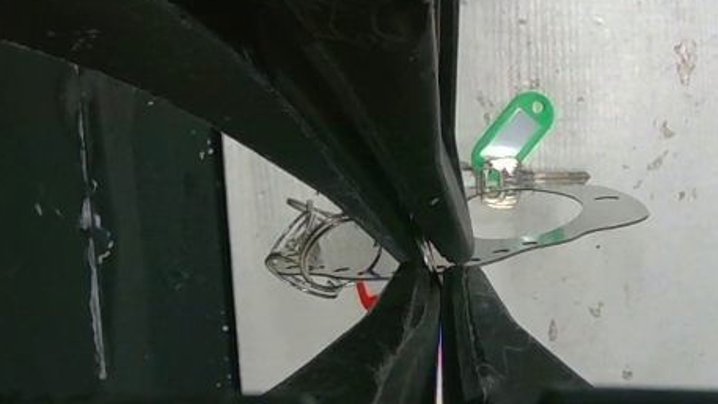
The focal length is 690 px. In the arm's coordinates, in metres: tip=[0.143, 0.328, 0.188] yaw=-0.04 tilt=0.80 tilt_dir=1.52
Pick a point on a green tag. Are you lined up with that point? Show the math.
Green tag: pixel (512, 132)
Spot straight below the gripper: (438, 197)
Gap right in the picture: about 0.036 m
Gap up in the picture: about 0.031 m
Picture right, in the arm's axes = (cos(yaw), sin(yaw)) = (cos(-0.04), sin(-0.04)) = (0.999, -0.040)
Picture up, in the arm's axes = (-sin(yaw), cos(yaw)) = (0.040, 0.999)
Move = gap right * picture right + gap up * picture up = 0.036 * (0.999, -0.040) + 0.031 * (0.040, 0.999) = (0.037, 0.030) m
New position = tip + move = (0.143, 0.328) + (0.037, 0.030) = (0.180, 0.358) m
Distance to move = sqrt(0.037^2 + 0.030^2) = 0.048 m
Lined up (within 0.02 m)? 0.048 >= 0.02, so no
